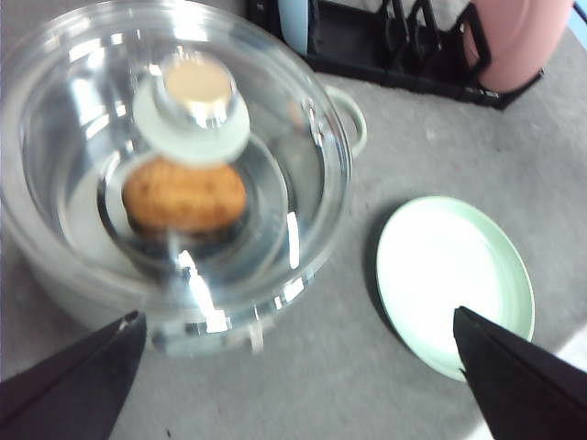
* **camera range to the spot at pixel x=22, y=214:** 24.3cm
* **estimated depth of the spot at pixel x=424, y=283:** 47.1cm
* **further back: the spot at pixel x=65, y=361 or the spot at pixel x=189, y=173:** the spot at pixel x=189, y=173
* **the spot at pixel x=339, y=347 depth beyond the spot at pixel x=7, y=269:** 6.8cm
